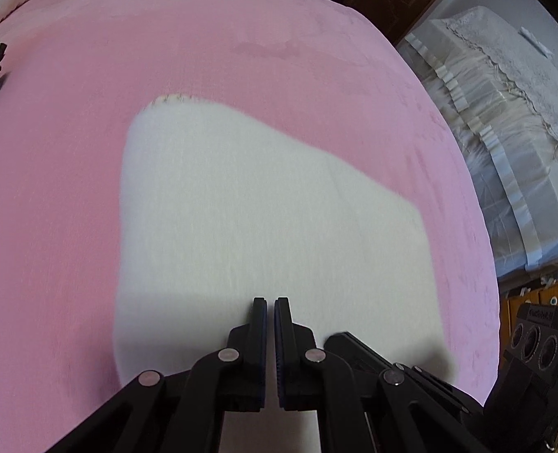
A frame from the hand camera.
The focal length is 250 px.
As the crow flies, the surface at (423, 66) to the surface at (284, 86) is 54.1in.
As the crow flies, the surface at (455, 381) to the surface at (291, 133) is 15.9in.
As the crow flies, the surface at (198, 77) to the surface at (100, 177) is 7.0in.
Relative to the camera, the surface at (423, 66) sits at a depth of 43.3in.
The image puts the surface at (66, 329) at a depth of 5.0in.
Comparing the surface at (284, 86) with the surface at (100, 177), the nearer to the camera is the surface at (100, 177).
